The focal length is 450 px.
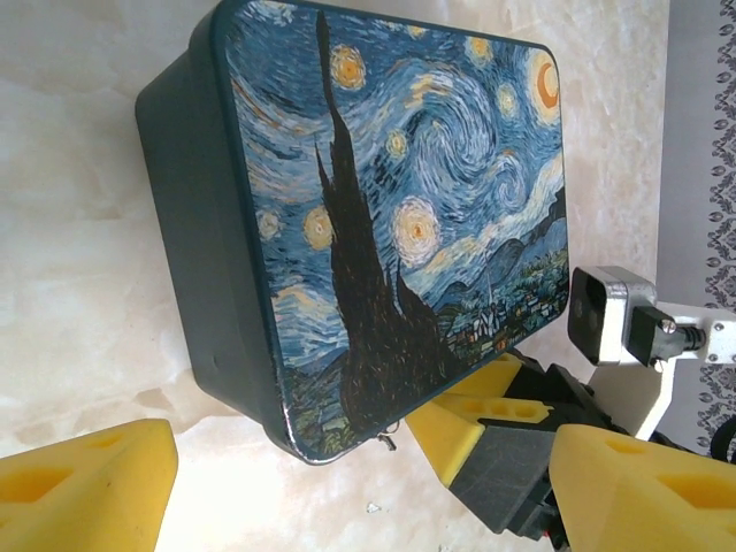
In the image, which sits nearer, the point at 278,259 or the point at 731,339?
the point at 278,259

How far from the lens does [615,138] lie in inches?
18.05

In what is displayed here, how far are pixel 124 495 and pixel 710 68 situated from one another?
780mm

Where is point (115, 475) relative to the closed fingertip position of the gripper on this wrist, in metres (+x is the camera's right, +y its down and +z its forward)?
(-0.041, -0.002, -0.021)

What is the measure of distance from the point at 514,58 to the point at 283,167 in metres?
0.125

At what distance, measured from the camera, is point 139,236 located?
0.165 metres

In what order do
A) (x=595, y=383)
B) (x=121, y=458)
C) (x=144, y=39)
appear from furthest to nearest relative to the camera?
(x=595, y=383), (x=144, y=39), (x=121, y=458)

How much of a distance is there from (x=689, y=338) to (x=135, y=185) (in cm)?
22.8

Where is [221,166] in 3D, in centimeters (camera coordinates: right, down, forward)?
(-3.4, -2.8, 11.2)

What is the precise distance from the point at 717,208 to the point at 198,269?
681mm

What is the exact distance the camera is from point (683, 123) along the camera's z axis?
607 millimetres

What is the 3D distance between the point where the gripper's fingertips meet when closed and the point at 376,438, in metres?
0.166

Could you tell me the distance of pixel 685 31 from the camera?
60.6 centimetres

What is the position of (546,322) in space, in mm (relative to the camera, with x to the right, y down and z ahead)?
(89, 20, 216)

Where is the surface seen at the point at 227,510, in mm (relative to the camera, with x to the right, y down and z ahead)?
(-57, 99, 192)

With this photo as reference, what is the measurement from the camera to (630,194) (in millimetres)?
493

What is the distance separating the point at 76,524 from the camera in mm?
64

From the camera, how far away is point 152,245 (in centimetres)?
16.8

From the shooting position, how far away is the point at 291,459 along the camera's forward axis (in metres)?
0.214

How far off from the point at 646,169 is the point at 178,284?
55.3 centimetres

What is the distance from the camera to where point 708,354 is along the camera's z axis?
7.40 inches

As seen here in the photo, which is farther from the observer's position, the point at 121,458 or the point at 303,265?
the point at 303,265

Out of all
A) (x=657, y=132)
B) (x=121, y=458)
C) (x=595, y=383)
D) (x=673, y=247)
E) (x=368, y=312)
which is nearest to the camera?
(x=121, y=458)

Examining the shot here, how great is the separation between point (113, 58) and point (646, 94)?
56.7 cm

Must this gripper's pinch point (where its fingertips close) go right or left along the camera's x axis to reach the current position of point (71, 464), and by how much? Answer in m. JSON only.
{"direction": "left", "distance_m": 0.047}

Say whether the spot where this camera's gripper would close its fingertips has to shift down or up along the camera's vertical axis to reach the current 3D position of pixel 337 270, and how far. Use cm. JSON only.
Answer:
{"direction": "up", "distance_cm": 3.7}

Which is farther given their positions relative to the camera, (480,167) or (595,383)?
(595,383)
